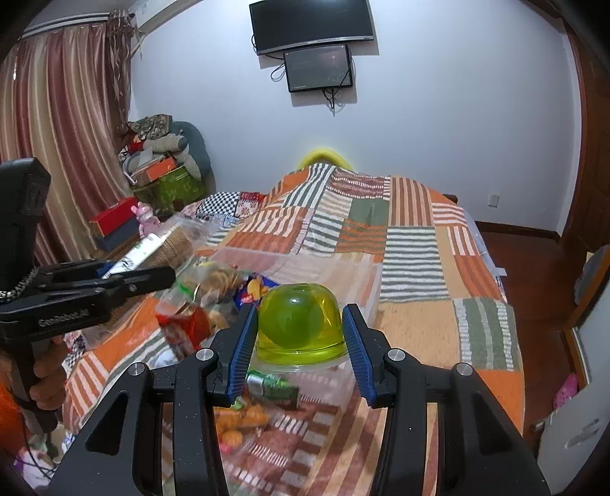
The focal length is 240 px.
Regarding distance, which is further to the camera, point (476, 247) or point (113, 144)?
point (113, 144)

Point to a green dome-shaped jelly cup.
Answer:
(299, 324)

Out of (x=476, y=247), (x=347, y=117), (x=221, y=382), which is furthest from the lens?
(x=347, y=117)

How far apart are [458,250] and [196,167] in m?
1.700

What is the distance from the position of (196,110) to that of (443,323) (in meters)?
1.966

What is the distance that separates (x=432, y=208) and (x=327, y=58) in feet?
3.642

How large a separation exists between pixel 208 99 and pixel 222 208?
103.3 cm

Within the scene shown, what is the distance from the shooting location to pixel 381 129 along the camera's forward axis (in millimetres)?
1260

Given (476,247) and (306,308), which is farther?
(476,247)

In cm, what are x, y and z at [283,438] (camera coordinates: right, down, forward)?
(-1.4, 17.8, 17.6)

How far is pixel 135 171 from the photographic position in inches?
52.48

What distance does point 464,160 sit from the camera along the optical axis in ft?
3.860

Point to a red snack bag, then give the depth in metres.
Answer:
[187, 327], 0.184 metres

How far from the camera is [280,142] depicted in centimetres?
149.2

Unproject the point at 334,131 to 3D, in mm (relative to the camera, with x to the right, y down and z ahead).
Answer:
(229, -776, 1357)

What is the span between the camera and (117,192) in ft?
4.607

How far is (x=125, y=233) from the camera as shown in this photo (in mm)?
979

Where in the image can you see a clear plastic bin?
(343,274)

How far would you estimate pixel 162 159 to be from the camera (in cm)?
143.1

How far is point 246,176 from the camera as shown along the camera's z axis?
5.613 ft
